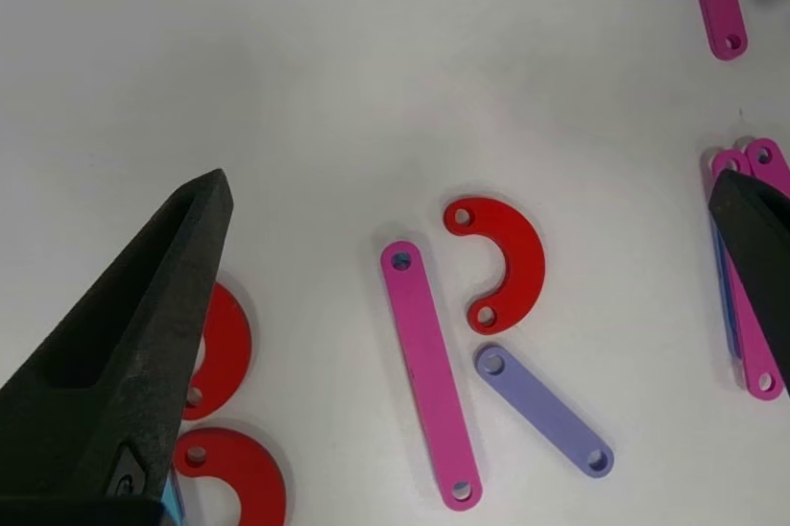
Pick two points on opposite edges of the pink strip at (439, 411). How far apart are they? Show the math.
True size: about 13.2 cm
Edges: (396, 242), (465, 508)
Size in pixels = sqrt((465 - 396)^2 + (508 - 242)^2) = 275 px
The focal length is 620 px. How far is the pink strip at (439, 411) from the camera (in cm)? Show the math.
Distance = focal length * true size / size in pixels = 620 * 13.2 / 275 = 29.8 cm
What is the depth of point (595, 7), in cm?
33.4
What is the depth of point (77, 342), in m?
0.079
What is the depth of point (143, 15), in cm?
30.6
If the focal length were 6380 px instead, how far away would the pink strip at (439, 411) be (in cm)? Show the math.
Distance = focal length * true size / size in pixels = 6380 * 13.2 / 275 = 306.2 cm
